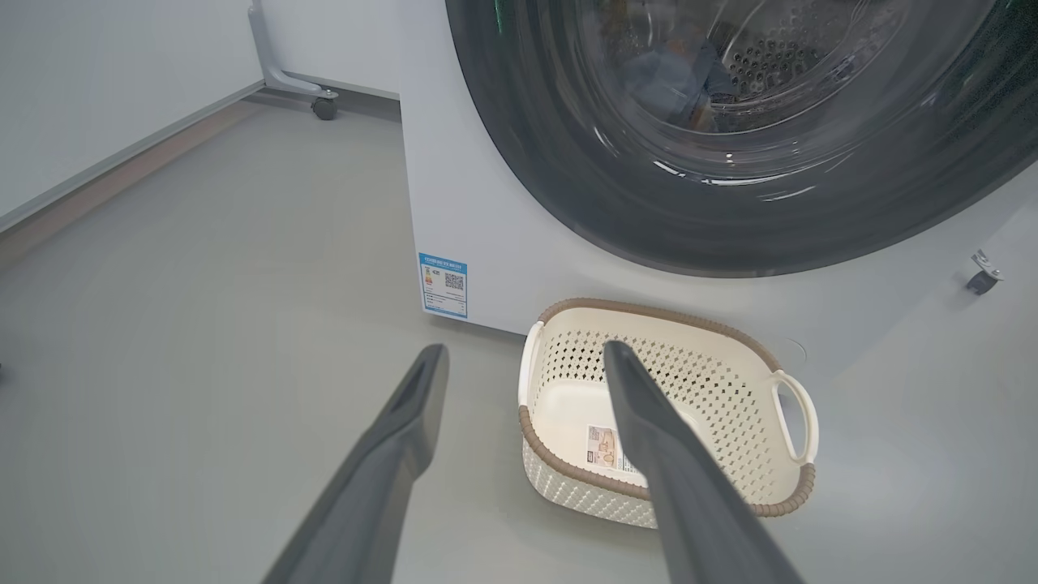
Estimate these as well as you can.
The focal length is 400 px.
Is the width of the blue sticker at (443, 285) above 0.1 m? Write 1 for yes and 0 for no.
0
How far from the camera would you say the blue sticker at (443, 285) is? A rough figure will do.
approx. 53 cm
